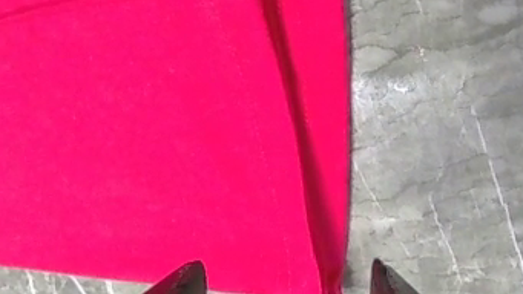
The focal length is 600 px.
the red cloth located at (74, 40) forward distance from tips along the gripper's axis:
9.6 cm
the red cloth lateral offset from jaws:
Left: 7.7 cm
